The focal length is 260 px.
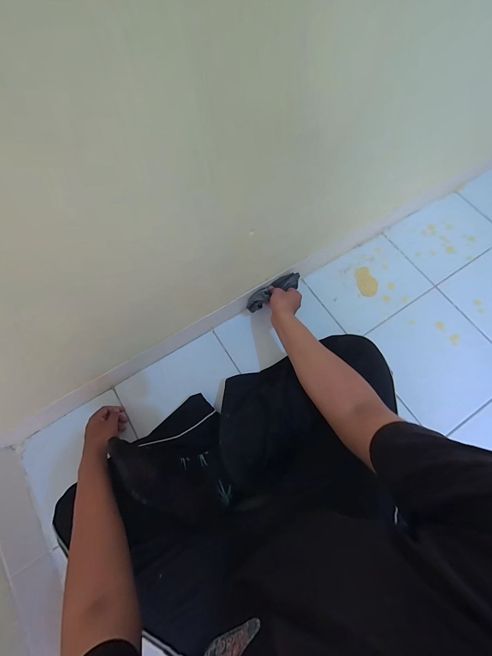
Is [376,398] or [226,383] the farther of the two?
[226,383]

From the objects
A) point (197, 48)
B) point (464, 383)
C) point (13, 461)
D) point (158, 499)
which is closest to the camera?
point (158, 499)

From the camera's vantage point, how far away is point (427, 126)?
906 mm

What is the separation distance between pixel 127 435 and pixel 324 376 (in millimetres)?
498

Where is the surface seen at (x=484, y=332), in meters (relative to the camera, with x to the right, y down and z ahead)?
(0.630, 0.012, 0.688)

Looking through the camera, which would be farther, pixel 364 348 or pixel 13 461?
pixel 13 461

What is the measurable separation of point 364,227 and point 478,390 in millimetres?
537

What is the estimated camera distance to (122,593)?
363 millimetres

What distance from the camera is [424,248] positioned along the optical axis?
0.78 metres

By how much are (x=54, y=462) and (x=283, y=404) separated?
58.5 cm

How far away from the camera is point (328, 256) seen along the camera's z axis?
0.79 m

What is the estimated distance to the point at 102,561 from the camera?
0.38 metres

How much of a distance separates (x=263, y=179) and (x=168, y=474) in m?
0.87

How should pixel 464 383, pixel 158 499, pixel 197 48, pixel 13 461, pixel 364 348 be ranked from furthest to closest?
pixel 197 48 > pixel 464 383 > pixel 13 461 > pixel 364 348 > pixel 158 499

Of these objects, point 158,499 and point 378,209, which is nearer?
point 158,499

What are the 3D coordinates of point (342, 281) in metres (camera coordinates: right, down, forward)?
(0.278, -0.135, 0.752)

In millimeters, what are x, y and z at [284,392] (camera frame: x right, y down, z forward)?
(77, 129, 523)

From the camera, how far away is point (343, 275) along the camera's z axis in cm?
75.7

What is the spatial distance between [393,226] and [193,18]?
2.676 feet

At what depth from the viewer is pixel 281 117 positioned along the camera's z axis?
2.673ft

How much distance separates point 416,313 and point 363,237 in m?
0.27

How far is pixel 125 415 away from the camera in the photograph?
2.128 ft

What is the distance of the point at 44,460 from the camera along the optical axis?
2.082 ft
